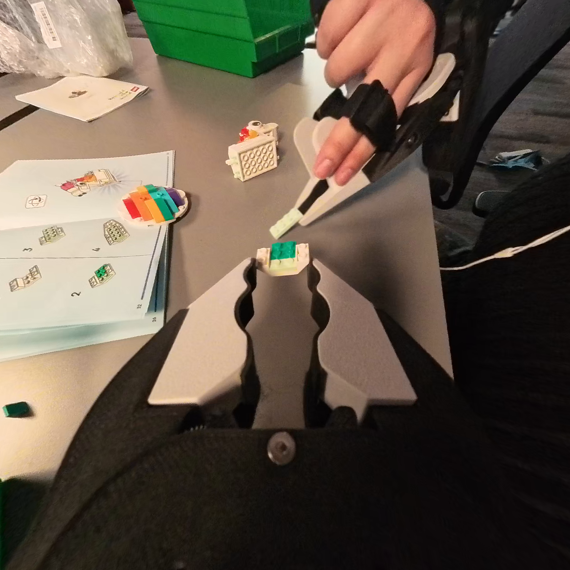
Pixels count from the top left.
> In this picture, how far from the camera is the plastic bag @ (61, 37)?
15.1 inches.
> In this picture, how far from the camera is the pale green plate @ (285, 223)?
8.7 inches.
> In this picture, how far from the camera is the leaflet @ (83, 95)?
15.7 inches.
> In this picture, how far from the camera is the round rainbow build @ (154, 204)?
8.8 inches.
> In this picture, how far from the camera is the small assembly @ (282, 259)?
5.7 inches.
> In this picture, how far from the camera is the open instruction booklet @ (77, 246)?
7.8 inches.
